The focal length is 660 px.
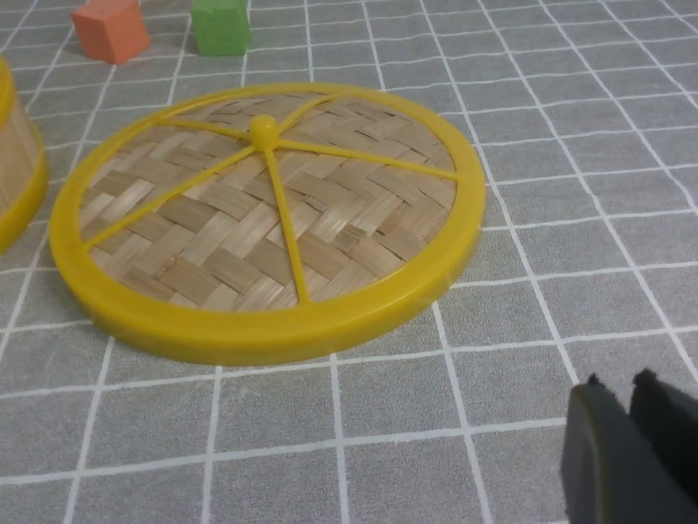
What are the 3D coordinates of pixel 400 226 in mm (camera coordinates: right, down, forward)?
(25, -17, 315)

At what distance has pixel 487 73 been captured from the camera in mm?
464

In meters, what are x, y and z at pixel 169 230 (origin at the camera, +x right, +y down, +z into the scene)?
(-0.087, -0.015, 0.319)

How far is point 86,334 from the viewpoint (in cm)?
30.5

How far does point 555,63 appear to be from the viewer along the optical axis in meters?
0.469

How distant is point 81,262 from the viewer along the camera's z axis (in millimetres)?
310

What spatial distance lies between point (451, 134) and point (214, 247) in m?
0.157

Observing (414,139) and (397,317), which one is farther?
(414,139)

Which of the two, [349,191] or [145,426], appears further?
[349,191]

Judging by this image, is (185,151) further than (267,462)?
Yes

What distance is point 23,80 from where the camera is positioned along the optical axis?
495 millimetres

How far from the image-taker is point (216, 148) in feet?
1.179

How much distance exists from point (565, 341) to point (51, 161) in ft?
1.054

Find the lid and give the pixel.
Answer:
(267, 217)

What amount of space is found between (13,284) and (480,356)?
23.2 cm

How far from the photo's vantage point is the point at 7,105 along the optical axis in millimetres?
348

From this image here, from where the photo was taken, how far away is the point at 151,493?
245mm

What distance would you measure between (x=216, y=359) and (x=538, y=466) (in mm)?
138
